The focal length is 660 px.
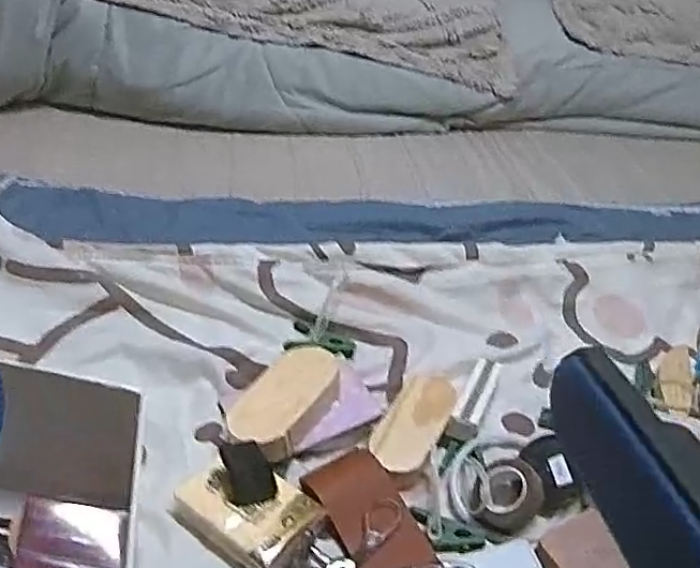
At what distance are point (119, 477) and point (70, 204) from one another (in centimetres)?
31.3

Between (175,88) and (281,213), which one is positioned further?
(175,88)

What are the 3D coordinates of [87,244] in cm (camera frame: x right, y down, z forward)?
(-21.1, -2.7, 50.3)

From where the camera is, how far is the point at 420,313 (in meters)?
0.518

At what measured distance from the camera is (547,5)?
89.4 centimetres

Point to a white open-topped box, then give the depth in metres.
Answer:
[64,442], 0.315 metres

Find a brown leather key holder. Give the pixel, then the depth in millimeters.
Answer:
(370, 506), 375 millimeters

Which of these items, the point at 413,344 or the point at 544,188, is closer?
the point at 413,344

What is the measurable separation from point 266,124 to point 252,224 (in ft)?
0.779

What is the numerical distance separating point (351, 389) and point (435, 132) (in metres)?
0.468

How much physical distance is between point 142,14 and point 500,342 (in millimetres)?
533

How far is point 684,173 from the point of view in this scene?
0.805 m

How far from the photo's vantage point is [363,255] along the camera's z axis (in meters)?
0.541

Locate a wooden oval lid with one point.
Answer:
(284,393)

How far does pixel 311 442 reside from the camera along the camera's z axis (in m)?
0.412

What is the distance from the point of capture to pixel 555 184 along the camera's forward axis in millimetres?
749

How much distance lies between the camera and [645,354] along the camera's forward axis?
51.7 centimetres

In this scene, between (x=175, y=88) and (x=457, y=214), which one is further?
(x=175, y=88)

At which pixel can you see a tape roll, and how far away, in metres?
(509, 490), 0.383 metres

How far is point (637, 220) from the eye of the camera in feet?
2.191

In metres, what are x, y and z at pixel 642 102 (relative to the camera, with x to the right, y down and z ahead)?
(0.429, -0.243, 0.863)
